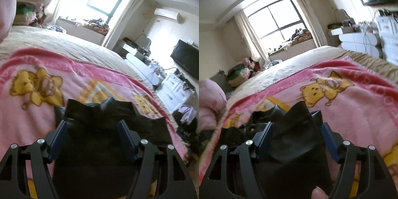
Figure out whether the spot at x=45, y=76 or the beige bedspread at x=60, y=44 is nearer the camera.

spot at x=45, y=76

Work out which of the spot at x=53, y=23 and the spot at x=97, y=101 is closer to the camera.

spot at x=97, y=101

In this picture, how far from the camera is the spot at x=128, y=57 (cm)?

218

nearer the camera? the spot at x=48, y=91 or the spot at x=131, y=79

spot at x=48, y=91

